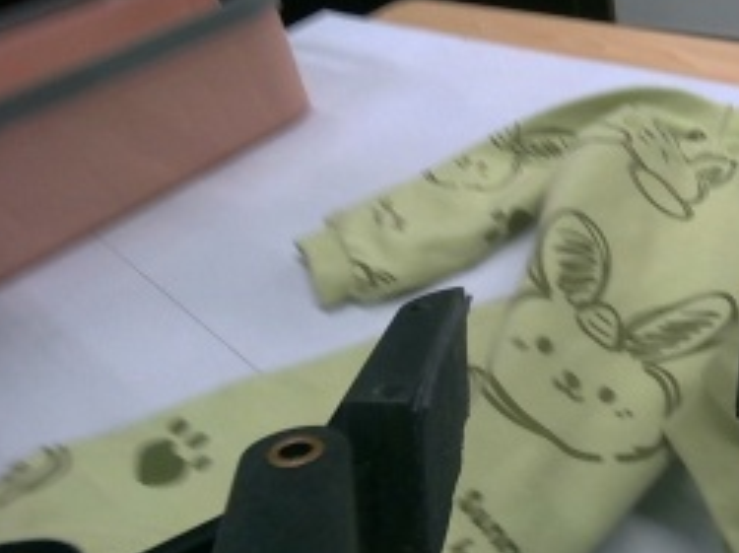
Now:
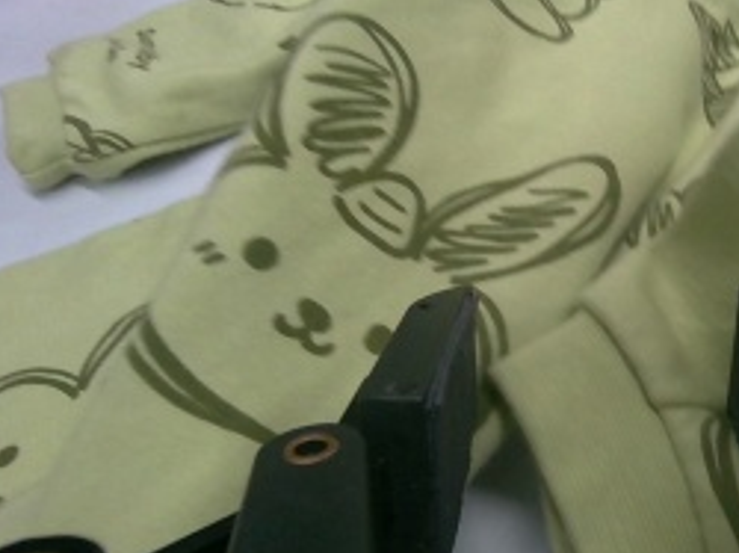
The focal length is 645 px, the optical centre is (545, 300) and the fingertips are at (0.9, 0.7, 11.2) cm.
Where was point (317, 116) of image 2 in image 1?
[562, 270]
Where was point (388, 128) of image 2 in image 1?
[597, 276]
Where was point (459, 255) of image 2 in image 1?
[644, 349]
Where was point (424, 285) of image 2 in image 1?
[627, 367]
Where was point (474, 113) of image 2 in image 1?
[640, 267]
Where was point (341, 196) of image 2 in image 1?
[578, 315]
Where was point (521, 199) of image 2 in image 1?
[677, 317]
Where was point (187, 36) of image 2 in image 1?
[421, 207]
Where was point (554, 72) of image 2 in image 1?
[684, 240]
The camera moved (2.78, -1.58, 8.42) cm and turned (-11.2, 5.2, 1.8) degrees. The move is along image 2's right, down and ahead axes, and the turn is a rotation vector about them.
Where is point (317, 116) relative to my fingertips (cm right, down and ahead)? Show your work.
Same point in image 1: (562, 270)
Lens distortion: small
Without the rotation = (562, 270) rotated by (11.2, -5.2, -1.8) degrees = (500, 141)
Parallax in x = 500 − 317 = 183 px
Pixels from centre = 500 − 545 = -45 px
Depth = (focal length × move right − pixels from centre × move ahead) ÷ parallax = (645 × 2.78 − (-45) × 8.42) ÷ 183 = (1793.1 − (-378.9)) ÷ 183 = 2172 ÷ 183 = 11.9 cm
Right of the camera = (x − centre x) × depth ÷ focal length = (317 − 545) × 11.9 ÷ 645 = -4.2 cm
Down from the camera = (y − centre y) × depth ÷ focal length = (116 − 300) × 11.9 ÷ 645 = -3.4 cm
Offset = (right, down, depth) − fingertips = (-4.2, -3.4, 11.9) − (0.9, 0.7, 11.2) = (-5.1, -4.1, 0.7) cm
Is that point where the fingertips would close? no
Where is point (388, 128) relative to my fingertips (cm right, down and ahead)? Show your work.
Same point in image 1: (597, 276)
Lens distortion: small
Without the rotation = (597, 276) rotated by (11.2, -5.2, -1.8) degrees = (536, 147)
Parallax in x = 536 − 388 = 148 px
Pixels from centre = 536 − 545 = -9 px
Depth = (focal length × move right − pixels from centre × move ahead) ÷ parallax = (645 × 2.78 − (-9) × 8.42) ÷ 148 = (1793.1 − (-75.78)) ÷ 148 = 1868.88 ÷ 148 = 12.6 cm
Right of the camera = (x − centre x) × depth ÷ focal length = (388 − 545) × 12.6 ÷ 645 = -3.1 cm
Down from the camera = (y − centre y) × depth ÷ focal length = (128 − 300) × 12.6 ÷ 645 = -3.4 cm
Offset = (right, down, depth) − fingertips = (-3.1, -3.4, 12.6) − (0.9, 0.7, 11.2) = (-4.0, -4.1, 1.4) cm
Is that point where the fingertips would close? no
